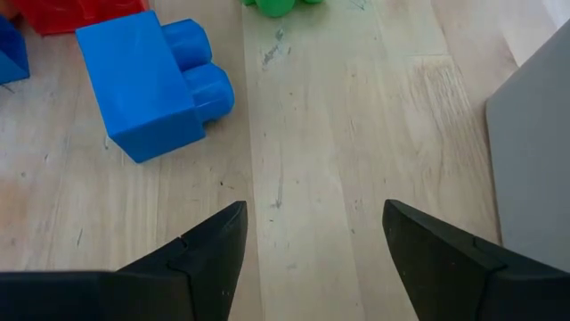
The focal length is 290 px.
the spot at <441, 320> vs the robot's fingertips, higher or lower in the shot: lower
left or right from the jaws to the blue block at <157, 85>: left
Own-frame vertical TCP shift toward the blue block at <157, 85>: up
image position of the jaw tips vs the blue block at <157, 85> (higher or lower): lower
